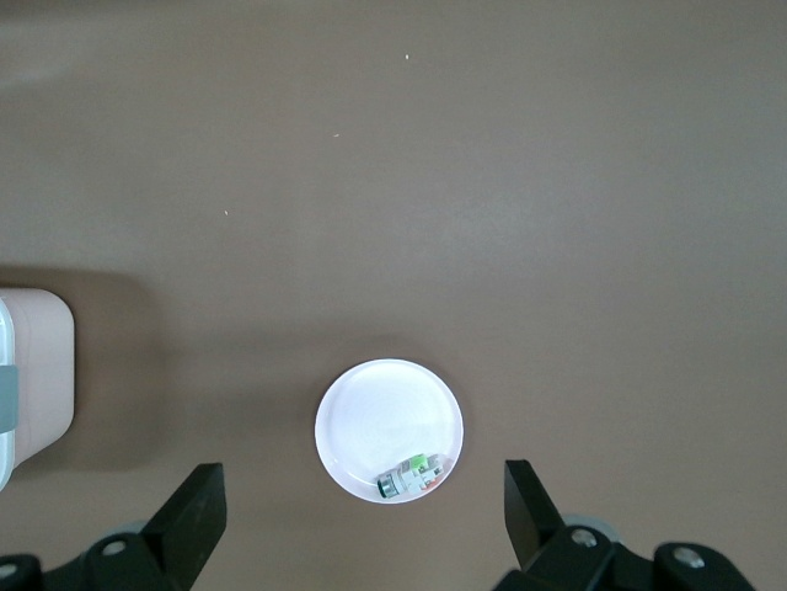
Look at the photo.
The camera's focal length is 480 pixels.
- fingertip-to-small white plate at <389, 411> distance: 448 millimeters
